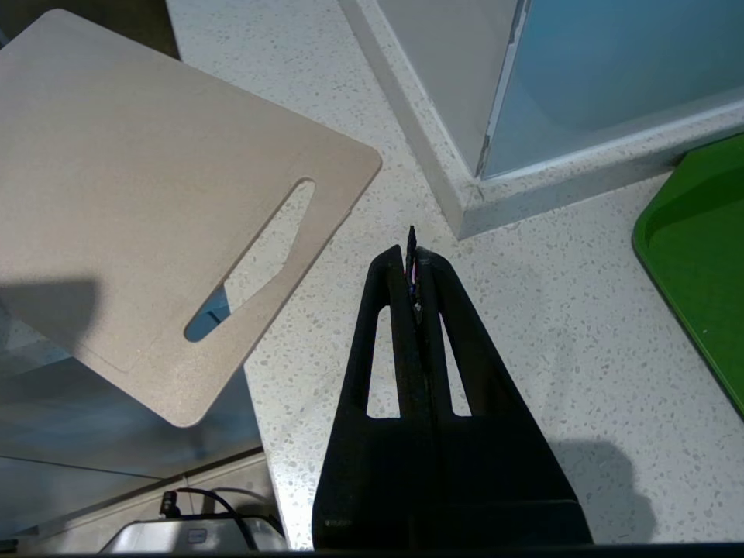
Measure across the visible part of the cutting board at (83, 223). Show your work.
True size ≈ 24.5 cm
Edge pixels: (19, 318), (190, 67)
Size in the image = sqrt((190 - 19)^2 + (318 - 67)^2) = 304 px
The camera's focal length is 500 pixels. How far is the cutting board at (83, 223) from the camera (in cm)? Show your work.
Depth = focal length * true size / size in the image = 500 * 24.5 / 304 = 40.3 cm
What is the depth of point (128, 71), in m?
0.434
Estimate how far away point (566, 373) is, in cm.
31.7
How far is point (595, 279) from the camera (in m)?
0.341
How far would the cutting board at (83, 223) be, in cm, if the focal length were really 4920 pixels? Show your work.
Depth = focal length * true size / size in the image = 4920 * 24.5 / 304 = 396.5 cm
